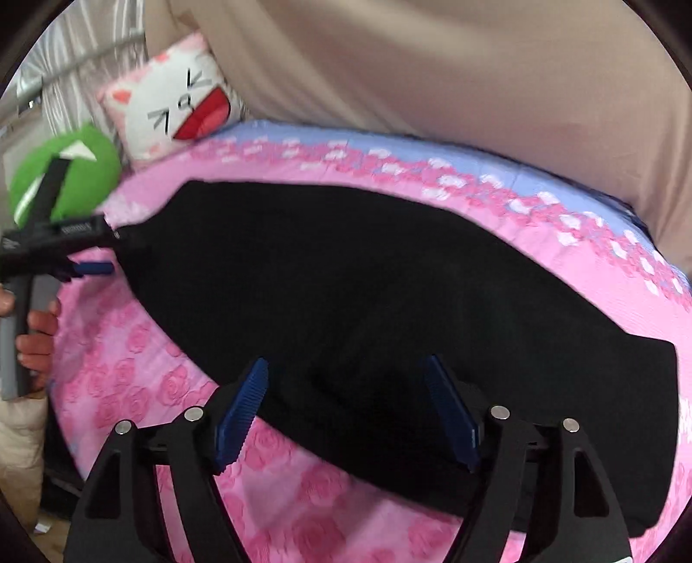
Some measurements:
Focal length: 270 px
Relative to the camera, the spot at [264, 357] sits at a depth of 18.9 cm.
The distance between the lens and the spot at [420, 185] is 37.7 cm.
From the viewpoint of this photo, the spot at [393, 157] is 44.0 cm away.
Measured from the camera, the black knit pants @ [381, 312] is 20.6 cm away.
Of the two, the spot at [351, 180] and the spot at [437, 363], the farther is the spot at [351, 180].
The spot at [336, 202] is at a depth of 30.6 cm.
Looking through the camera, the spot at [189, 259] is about 25.7 cm away.
